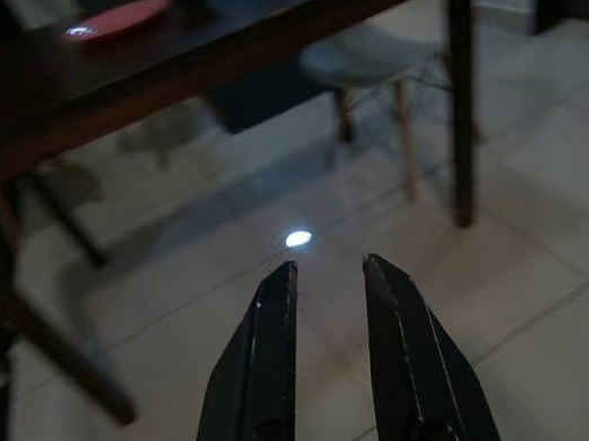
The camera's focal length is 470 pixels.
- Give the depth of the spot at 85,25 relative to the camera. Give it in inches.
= 36.3
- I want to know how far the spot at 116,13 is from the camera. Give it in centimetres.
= 95.3
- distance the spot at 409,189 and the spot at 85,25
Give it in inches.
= 35.0
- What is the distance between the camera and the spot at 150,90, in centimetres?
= 67.8
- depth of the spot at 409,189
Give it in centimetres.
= 131.2
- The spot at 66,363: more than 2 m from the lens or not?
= no
